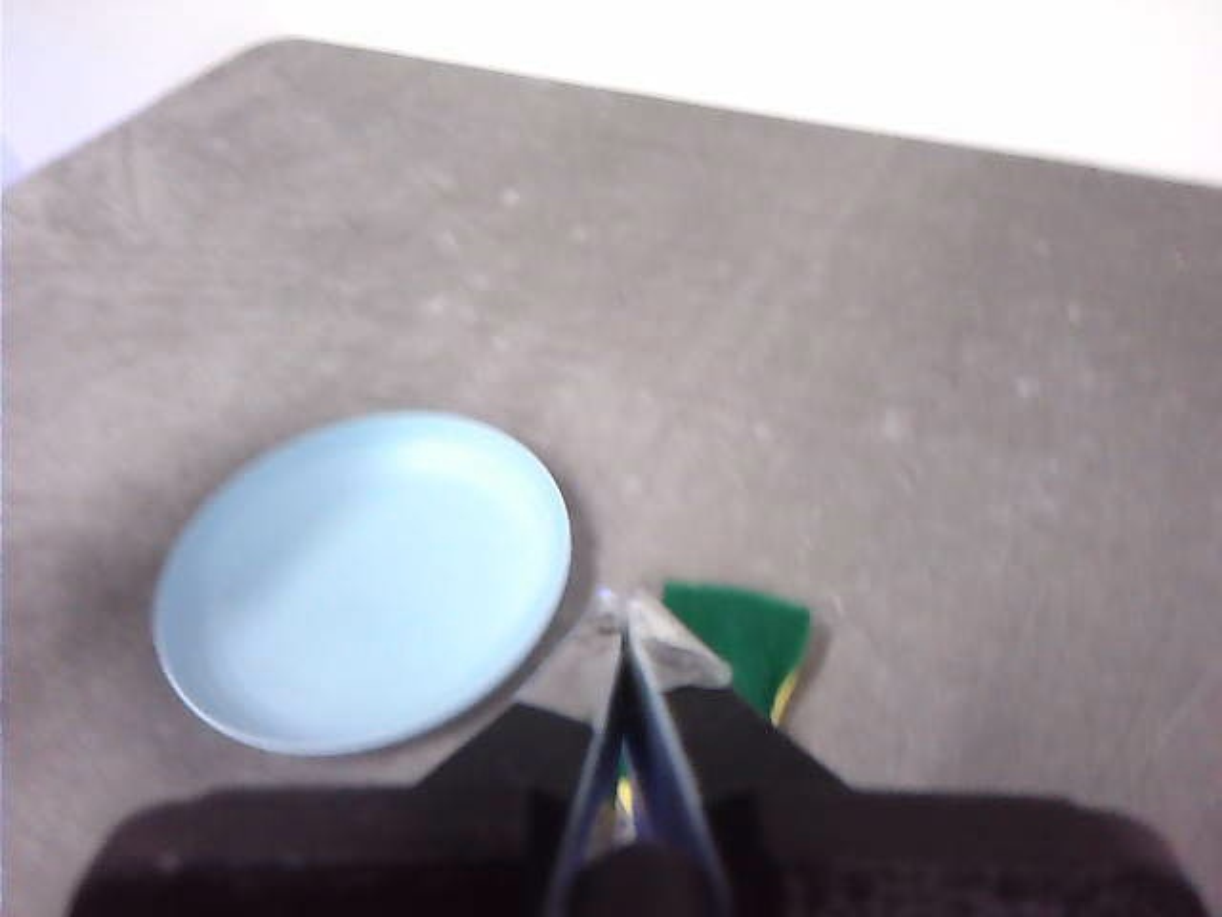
which of the sponge and the plate does the camera see from farther away
Reply in plain English. Looks like the plate.
Hey, how wide's the plate? I need it in inches. Reply in plain English. The plate: about 7.8 inches.
